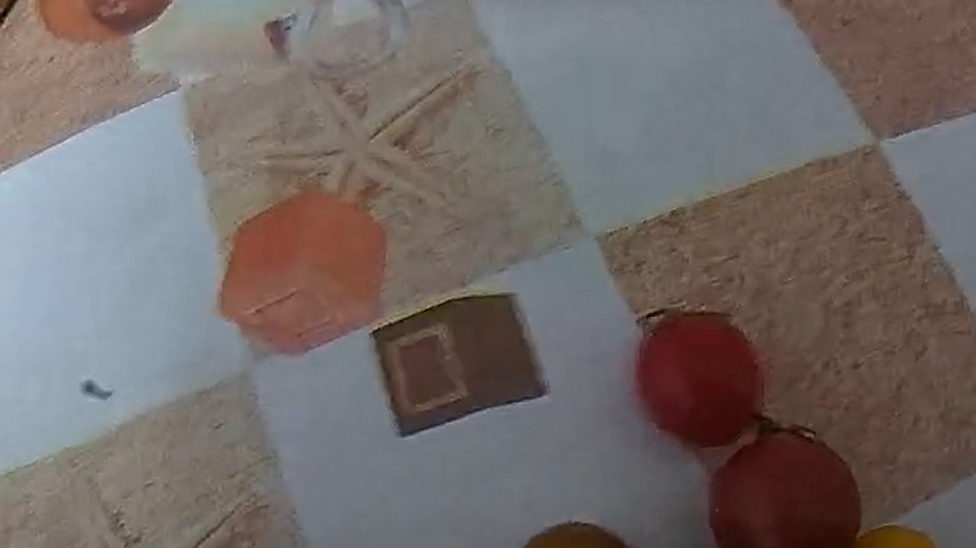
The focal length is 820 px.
Operator: width of the red tomato at (x=697, y=369) less than 0.04 m?
A: No
B: Yes
Robot: B
Operator: Which way should someone move the red tomato at (x=697, y=369) so it appears centred left-to-right in the photo, with the camera unchanged?
A: left
B: right
Robot: A
